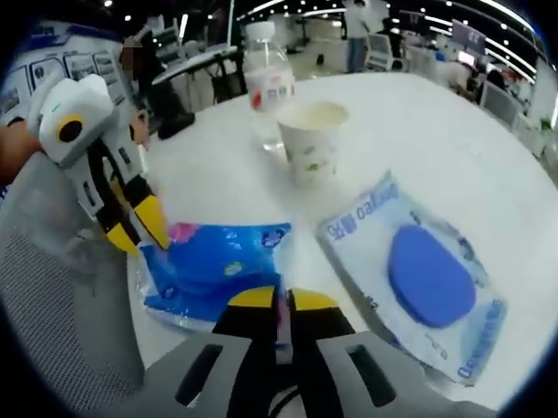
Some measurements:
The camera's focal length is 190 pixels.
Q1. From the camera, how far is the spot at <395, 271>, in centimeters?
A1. approximately 12.7 cm

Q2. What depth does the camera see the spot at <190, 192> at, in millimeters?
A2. approximately 234 mm

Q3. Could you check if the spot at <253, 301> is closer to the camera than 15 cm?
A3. yes

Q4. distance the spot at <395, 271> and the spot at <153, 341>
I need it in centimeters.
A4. approximately 22.0 cm

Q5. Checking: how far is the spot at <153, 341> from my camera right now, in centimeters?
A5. approximately 11.9 cm

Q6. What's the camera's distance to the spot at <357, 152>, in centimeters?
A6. approximately 24.2 cm

